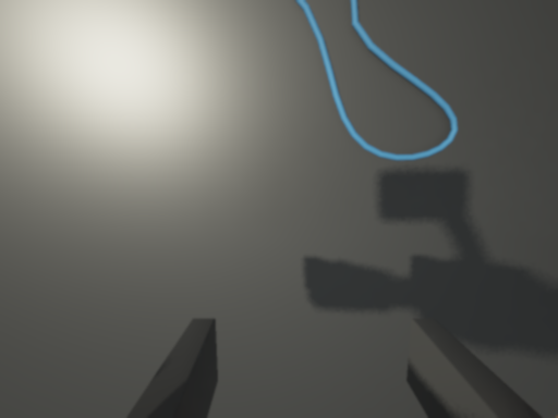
Q1. Depth reading at point (312, 57)? (Unit: millimeters)
A1. 154 millimetres

Q2. Work out how far point (206, 234) is from point (233, 69). (Unit: millimeters)
A2. 100 millimetres

Q3. Could you tell me how far apart point (312, 57) and point (108, 86) really are? (Unit: millimeters)
A3. 113 millimetres

Q4. Is it point (108, 86) or point (437, 201) that's closer to the camera?
A4. point (108, 86)

Q5. is point (206, 234) behind point (233, 69) depth-wise
(yes/no)
A5. yes

